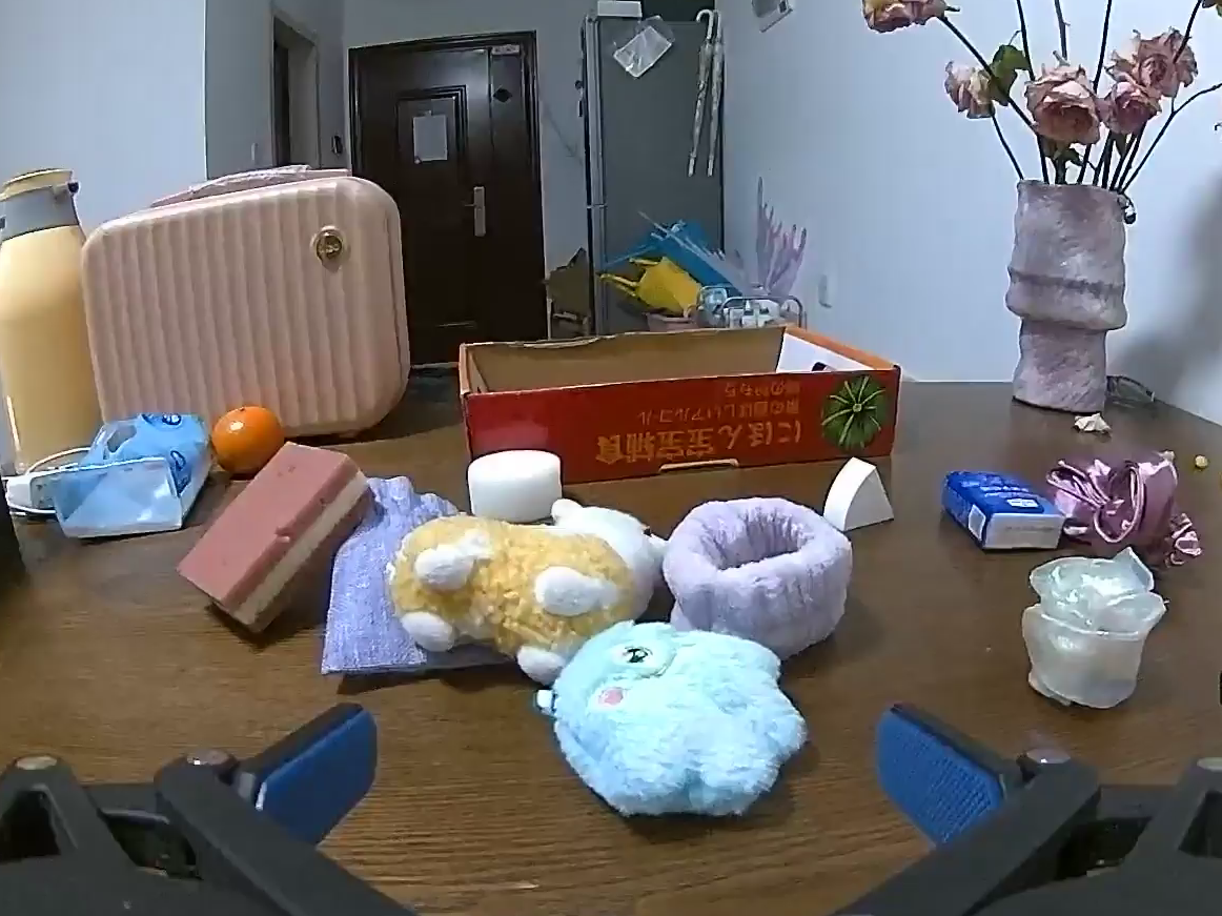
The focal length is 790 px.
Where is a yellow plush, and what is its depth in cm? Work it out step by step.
Position in the image: (525, 591)
Edge pixels: (402, 545), (638, 614)
Size in pixels = √((638 - 402)² + (614 - 545)²) = 246 px
Actual size ≈ 10.1 cm
Distance from the camera = focal length · actual size / size in pixels = 790 · 10.1 / 246 = 32.4 cm
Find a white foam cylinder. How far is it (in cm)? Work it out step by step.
Position in the image: (513, 486)
Edge pixels: (468, 486), (559, 486)
Size in pixels = 559 - 468 = 91 px
Actual size ≈ 5.9 cm
Distance from the camera = focal length · actual size / size in pixels = 790 · 5.9 / 91 = 51.2 cm
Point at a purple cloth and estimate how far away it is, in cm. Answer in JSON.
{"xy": [1115, 505], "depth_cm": 39.9}
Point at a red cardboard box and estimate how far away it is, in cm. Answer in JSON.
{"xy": [630, 405], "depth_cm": 54.6}
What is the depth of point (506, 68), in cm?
435.4
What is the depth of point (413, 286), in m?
4.801
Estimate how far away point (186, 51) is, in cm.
219.4
